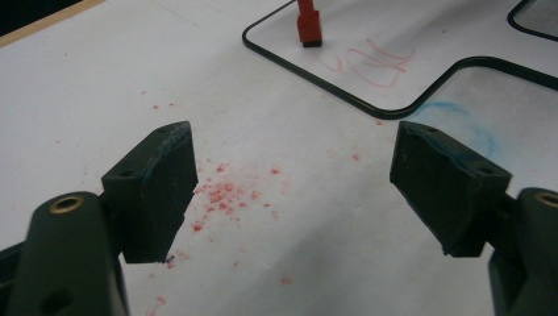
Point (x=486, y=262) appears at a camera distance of 4.7 in.
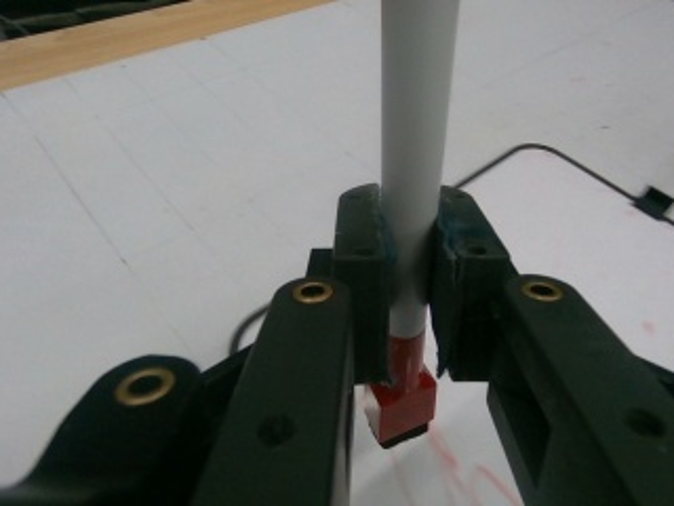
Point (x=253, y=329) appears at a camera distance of 6.9 in.
